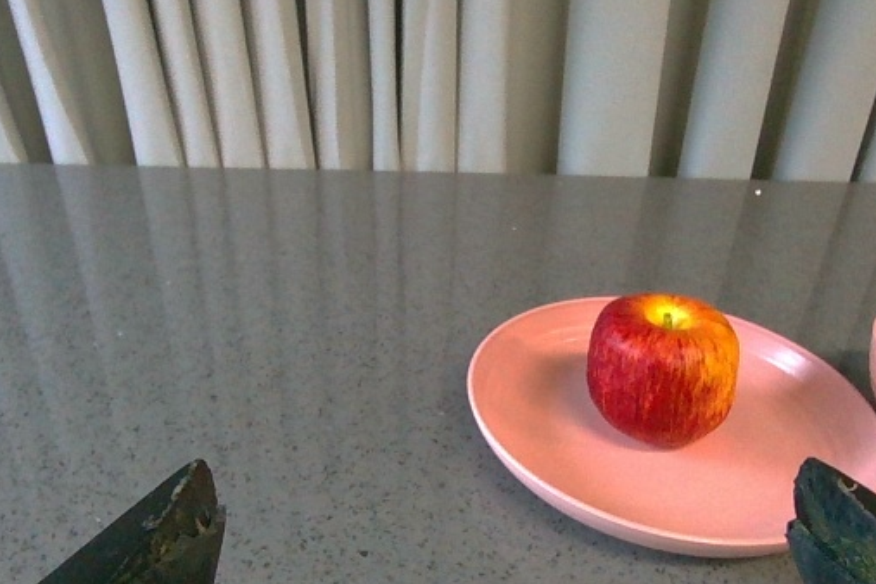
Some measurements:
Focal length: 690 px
How far apart are the fingertips and the apple @ <664, 349>?
Answer:
The gap is 222 millimeters.
Give me the fingertip distance to the plate @ <714, 496>.
Answer:
Estimated at 246 millimeters.
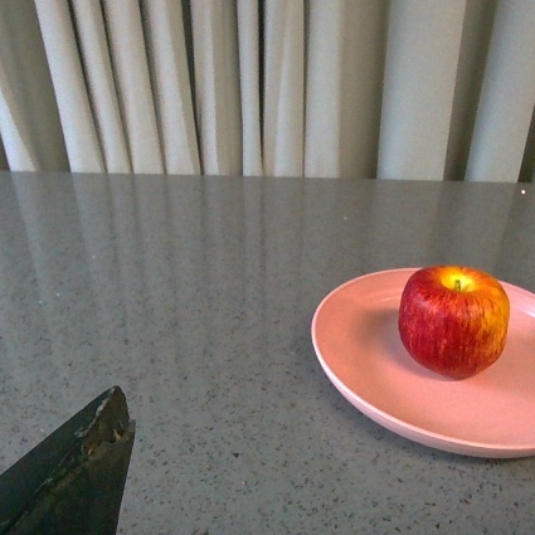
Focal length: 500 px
How far apart are the fingertips and the apple @ <455, 306>?
Answer:
The gap is 223 millimeters.
Give me the fingertip distance to the plate @ <491, 413>.
Answer:
Estimated at 247 millimeters.
